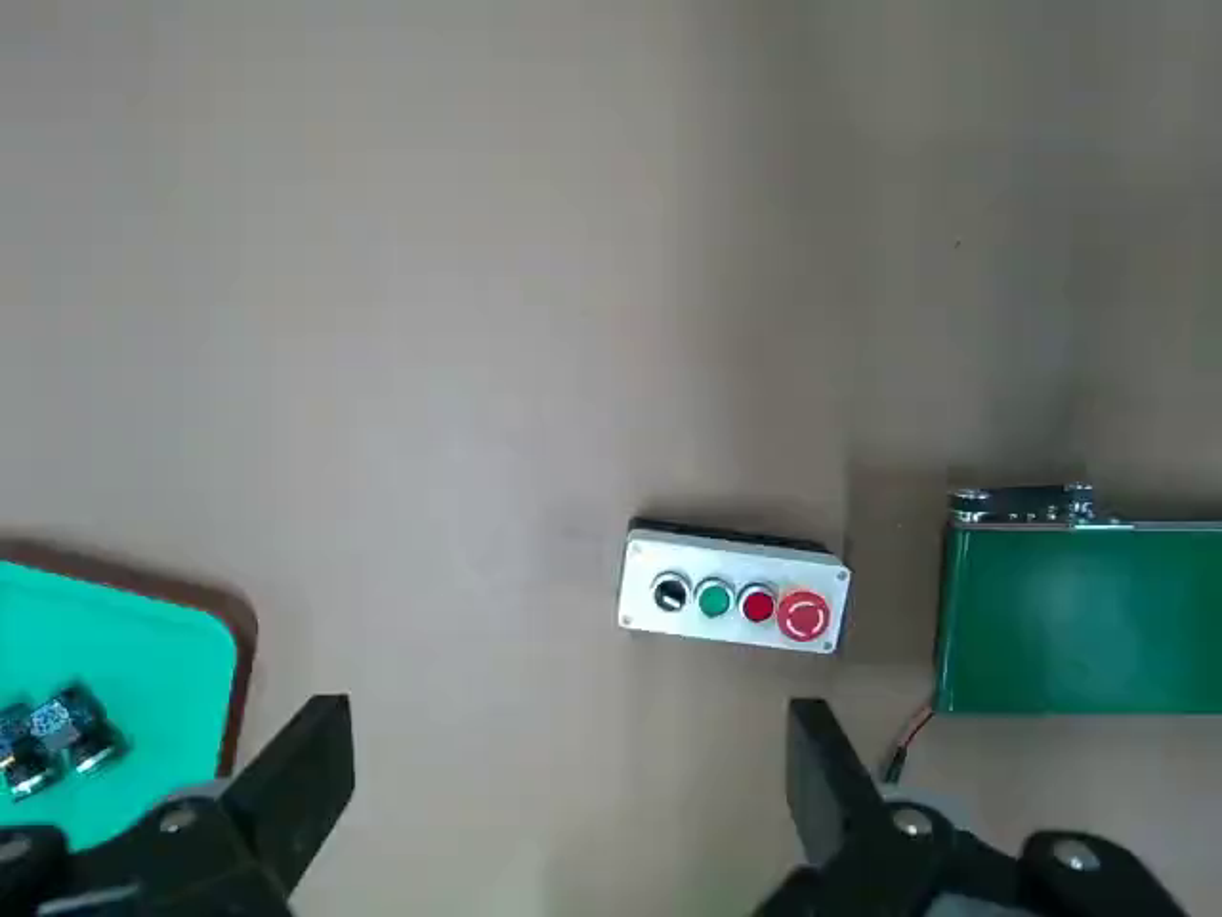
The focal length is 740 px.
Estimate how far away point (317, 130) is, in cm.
56.5
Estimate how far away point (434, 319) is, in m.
0.591
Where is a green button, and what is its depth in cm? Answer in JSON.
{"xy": [715, 600], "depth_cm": 55.4}
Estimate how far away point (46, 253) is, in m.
0.582
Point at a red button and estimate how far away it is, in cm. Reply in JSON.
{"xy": [804, 616], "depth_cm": 54.8}
